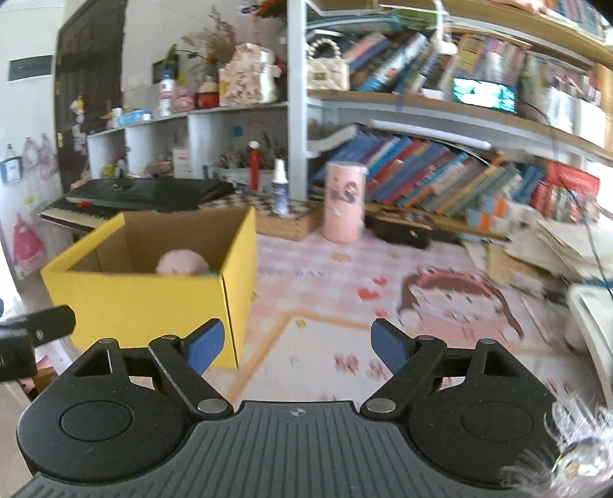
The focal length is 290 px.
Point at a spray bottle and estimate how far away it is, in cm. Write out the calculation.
Position in the image: (279, 180)
Edges: (280, 159), (280, 215)
Apparent size = 215 − 159 = 56 px
True size ≈ 12.3 cm
Depth = focal length × true size / apparent size = 290 × 12.3 / 56 = 63.7 cm
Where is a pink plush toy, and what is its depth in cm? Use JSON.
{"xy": [177, 261], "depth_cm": 33.1}
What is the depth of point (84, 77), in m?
1.284
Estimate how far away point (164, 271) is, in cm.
32.5
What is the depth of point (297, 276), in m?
0.471
